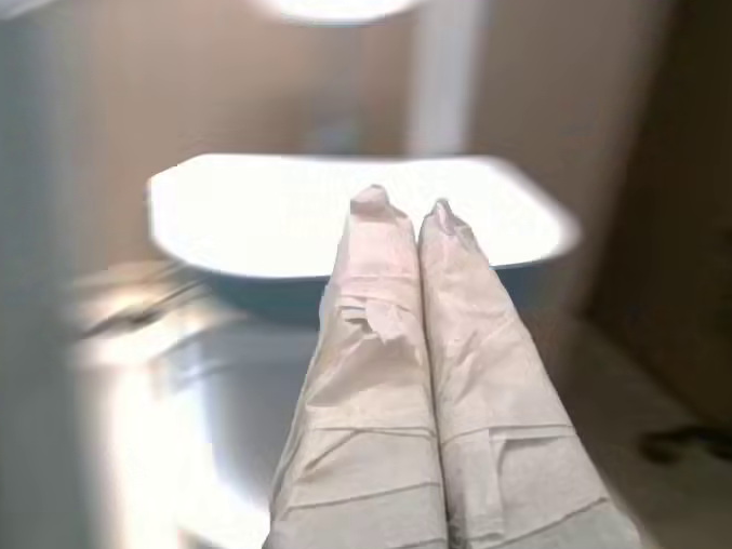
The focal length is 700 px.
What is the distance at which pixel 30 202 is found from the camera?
0.953 ft

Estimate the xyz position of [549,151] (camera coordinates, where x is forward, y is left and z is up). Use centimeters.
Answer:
(119.0, -30.8, 20.5)

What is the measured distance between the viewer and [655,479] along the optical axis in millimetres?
1771

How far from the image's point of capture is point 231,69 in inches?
36.87

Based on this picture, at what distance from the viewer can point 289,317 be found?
21.96 inches

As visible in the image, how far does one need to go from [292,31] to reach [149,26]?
0.18 m

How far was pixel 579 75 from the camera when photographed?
1136mm

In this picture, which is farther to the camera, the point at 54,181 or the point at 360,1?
the point at 360,1

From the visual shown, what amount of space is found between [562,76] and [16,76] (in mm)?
1000

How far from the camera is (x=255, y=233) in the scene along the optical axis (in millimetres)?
599

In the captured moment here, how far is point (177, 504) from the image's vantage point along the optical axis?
2.093 ft

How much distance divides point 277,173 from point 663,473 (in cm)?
148.9

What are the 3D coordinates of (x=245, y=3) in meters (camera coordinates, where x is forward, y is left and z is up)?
(0.903, 0.155, 0.347)

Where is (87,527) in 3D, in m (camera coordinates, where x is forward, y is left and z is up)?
(0.402, 0.162, -0.147)

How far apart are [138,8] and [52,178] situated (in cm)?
65.6

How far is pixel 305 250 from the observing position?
22.90 inches

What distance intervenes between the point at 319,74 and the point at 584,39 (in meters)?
0.44

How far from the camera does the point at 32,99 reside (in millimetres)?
270

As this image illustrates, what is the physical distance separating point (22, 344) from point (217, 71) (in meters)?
0.68
